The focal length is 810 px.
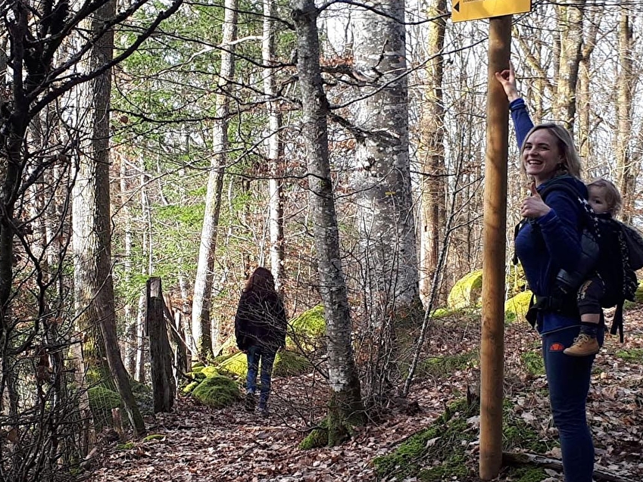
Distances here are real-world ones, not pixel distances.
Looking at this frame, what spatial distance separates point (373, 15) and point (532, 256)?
6021 mm

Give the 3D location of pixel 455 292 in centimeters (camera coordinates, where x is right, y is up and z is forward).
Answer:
(258, -99, 1546)

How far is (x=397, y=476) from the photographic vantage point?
559 centimetres

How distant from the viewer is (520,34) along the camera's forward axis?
16290mm

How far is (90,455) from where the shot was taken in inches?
301

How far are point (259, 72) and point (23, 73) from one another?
1531 cm

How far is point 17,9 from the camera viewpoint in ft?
10.4

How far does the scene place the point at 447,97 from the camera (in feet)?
52.9

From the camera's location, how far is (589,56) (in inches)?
786

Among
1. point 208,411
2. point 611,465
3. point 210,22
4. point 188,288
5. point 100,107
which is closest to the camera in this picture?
point 611,465

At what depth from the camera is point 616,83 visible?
25223 millimetres

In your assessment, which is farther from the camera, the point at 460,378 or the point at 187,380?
the point at 187,380

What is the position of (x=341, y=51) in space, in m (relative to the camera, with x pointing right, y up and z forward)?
(0.41, 3.71, 15.83)

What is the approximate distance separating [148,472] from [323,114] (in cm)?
381

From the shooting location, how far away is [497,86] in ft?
14.5

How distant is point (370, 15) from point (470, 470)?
5867mm

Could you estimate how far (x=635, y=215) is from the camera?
23.7 meters

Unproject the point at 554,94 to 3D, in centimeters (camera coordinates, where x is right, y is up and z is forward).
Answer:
(544, 342, 1865)

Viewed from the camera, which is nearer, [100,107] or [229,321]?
[100,107]

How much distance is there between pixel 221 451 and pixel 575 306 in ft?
18.1

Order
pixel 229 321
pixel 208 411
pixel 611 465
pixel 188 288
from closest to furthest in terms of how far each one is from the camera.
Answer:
1. pixel 611 465
2. pixel 208 411
3. pixel 229 321
4. pixel 188 288

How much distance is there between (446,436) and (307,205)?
13542 mm

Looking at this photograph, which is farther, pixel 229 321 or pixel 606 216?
pixel 229 321
